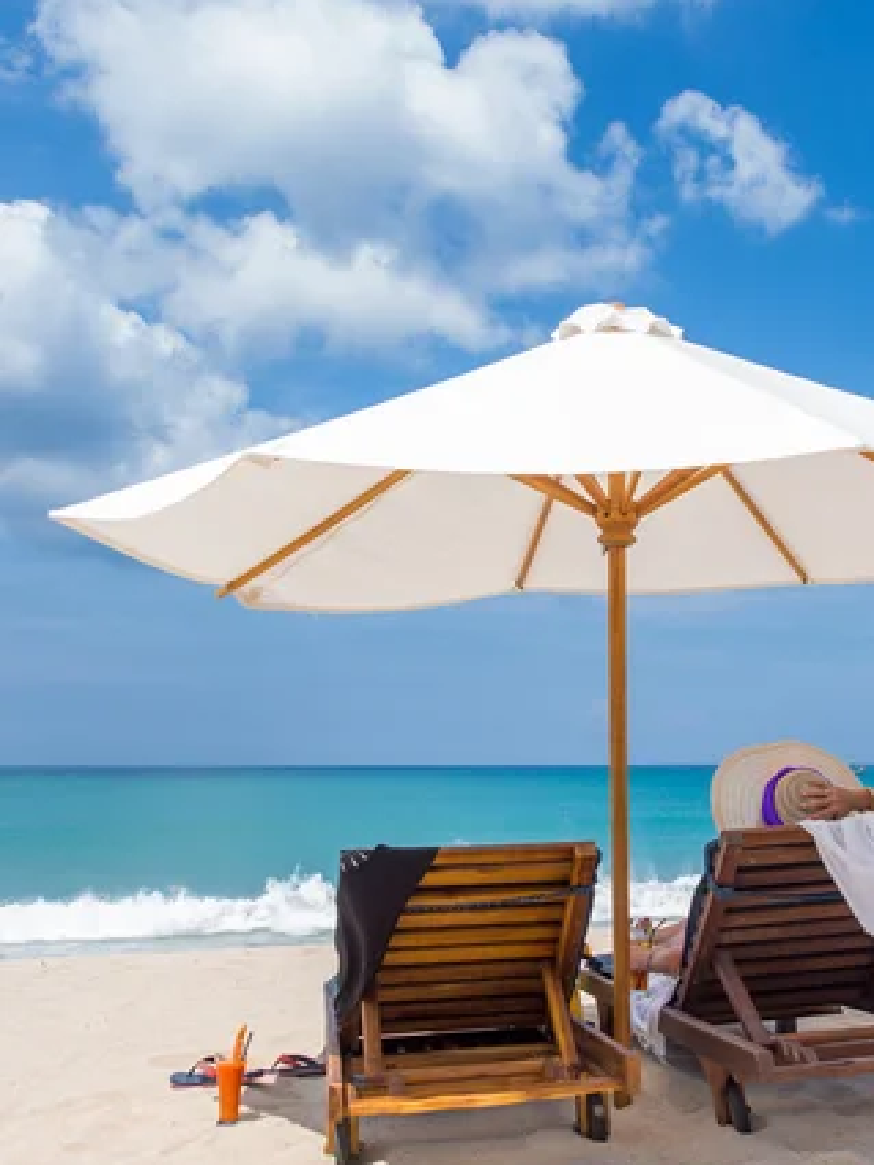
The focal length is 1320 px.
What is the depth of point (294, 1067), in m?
4.898
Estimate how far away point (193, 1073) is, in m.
4.746
